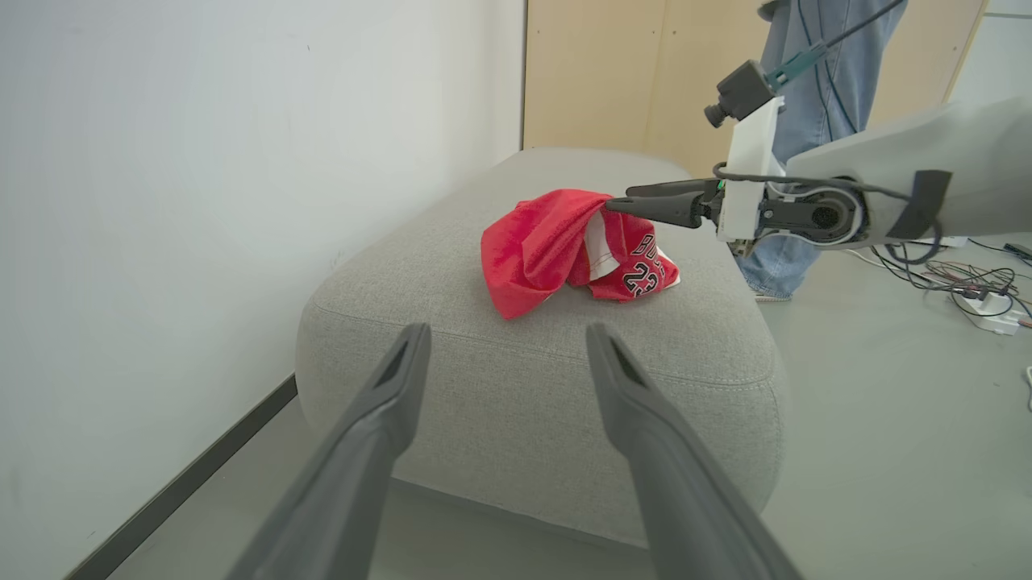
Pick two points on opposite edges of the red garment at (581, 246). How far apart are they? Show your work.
Real size ≈ 17.5 cm
Endpoints: (482, 262), (654, 236)
Size in pixels = √((654 − 482)² + (262 − 236)²) = 174 px
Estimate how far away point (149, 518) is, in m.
0.535
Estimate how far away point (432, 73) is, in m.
1.067
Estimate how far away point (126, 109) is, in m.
0.444
